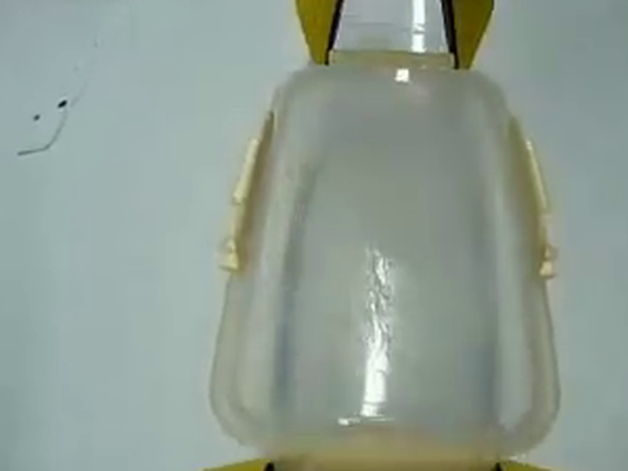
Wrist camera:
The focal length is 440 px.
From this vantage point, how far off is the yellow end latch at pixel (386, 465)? 11 cm.
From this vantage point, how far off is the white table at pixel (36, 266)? 28 cm.
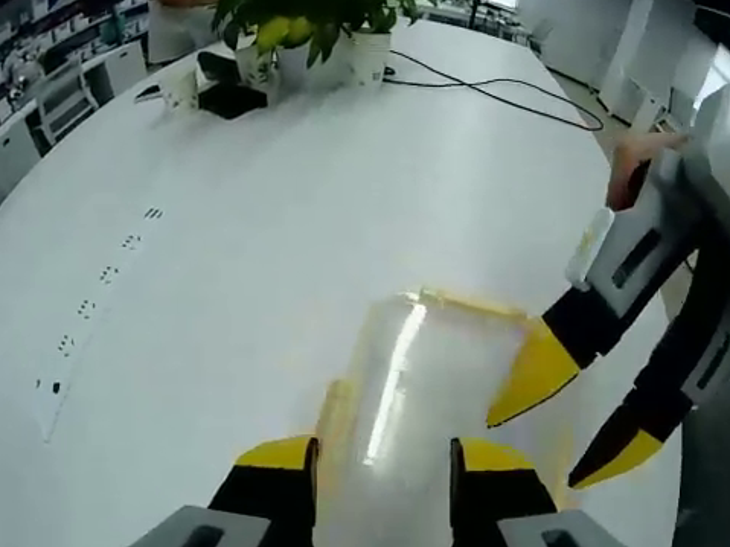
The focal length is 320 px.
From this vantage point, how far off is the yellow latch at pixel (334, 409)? 20 cm.
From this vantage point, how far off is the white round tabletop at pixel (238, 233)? 28 cm.
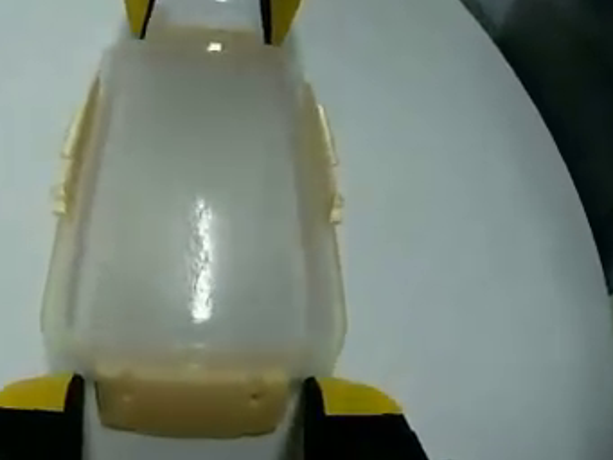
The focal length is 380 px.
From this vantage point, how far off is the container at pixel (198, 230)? 14 cm.
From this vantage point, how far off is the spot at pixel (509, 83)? 28 cm.
